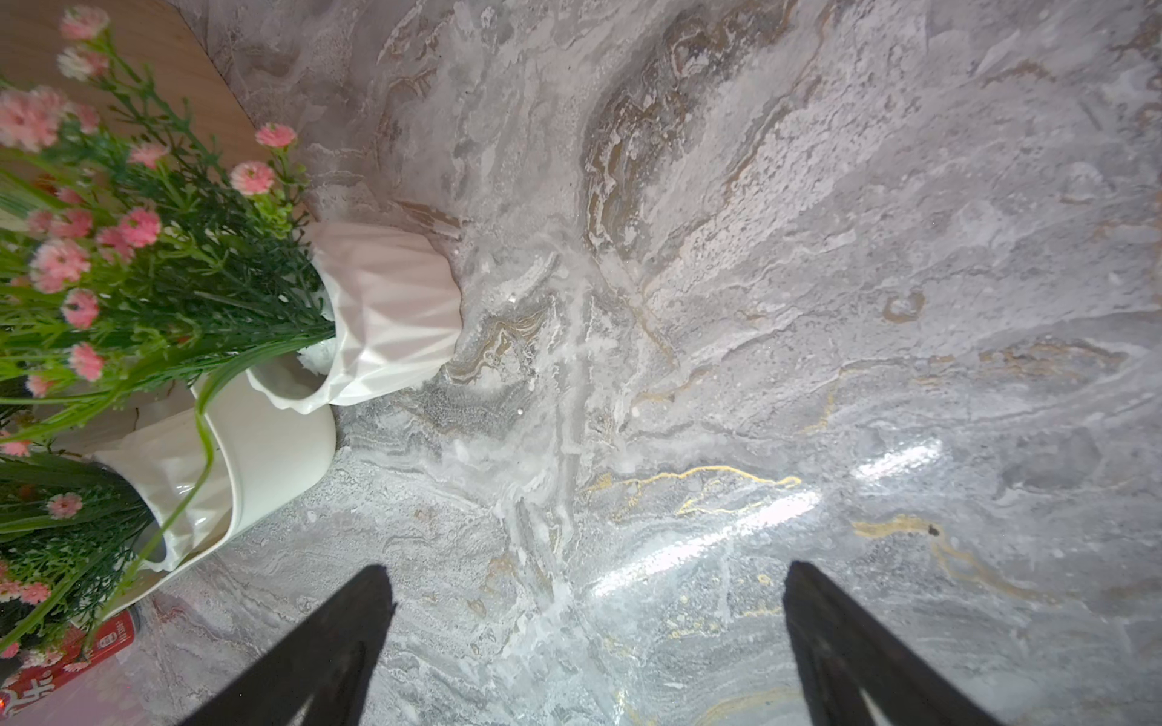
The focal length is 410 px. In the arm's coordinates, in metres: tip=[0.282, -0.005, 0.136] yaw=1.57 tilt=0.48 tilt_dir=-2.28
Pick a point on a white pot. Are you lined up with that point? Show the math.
White pot: pixel (389, 283)
Spot straight below the gripper: (673, 422)
Error right in the picture ≈ -0.132 m
Error up in the picture ≈ 0.065 m
Picture right, in the arm's axes = (cos(yaw), sin(yaw)) = (cos(1.57), sin(1.57)) = (0.001, 1.000)
Picture up, in the arm's axes = (-sin(yaw), cos(yaw)) = (-1.000, 0.001)
Move = error right × picture right + error up × picture up = -0.132 × (0.001, 1.000) + 0.065 × (-1.000, 0.001) = (-0.065, -0.132) m
Target = tip + move = (0.282, -0.005) + (-0.065, -0.132) = (0.217, -0.137) m
Distance to move = √((-0.065)² + (-0.132)²) = 0.147 m
Lined up (within 0.02 m)? 0.147 ≥ 0.02, so no
